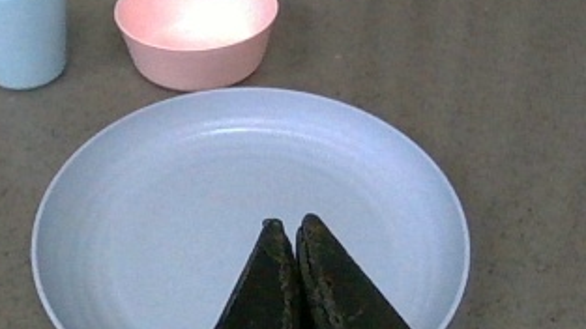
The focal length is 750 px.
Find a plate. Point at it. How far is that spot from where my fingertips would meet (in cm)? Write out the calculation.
Where the fingertips would meet: at (289, 237), depth ≈ 10.0 cm
Plate: at (148, 219), depth ≈ 42.3 cm
Ahead = object depth − fingertip depth = 42.3 − 10.0 = 32.3 cm
Right of the fingertips ≈ -5.4 cm
Down from the fingertips ≈ 6.2 cm
Distance = √(ahead² + right² + down²) = √(32.3² + (-5.4)² + 6.2²) = 33.3 cm
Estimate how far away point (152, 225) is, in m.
0.420
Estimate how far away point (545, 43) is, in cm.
59.3
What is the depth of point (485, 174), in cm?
46.0
